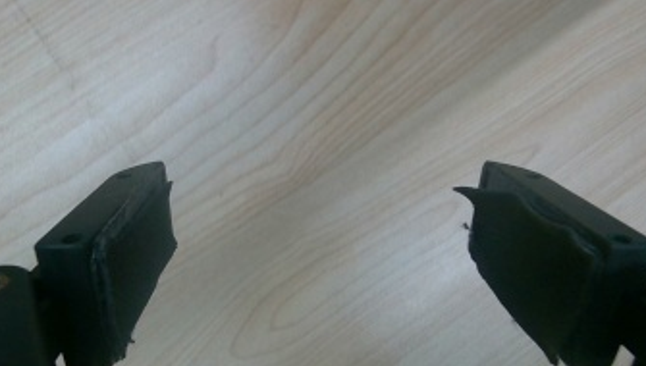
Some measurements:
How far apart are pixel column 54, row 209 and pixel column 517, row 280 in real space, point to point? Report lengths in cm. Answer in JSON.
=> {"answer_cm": 19.3}
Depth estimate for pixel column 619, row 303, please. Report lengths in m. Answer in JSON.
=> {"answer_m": 0.073}
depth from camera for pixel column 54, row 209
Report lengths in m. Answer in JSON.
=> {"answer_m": 0.187}
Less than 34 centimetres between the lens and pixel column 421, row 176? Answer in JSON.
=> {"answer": true}
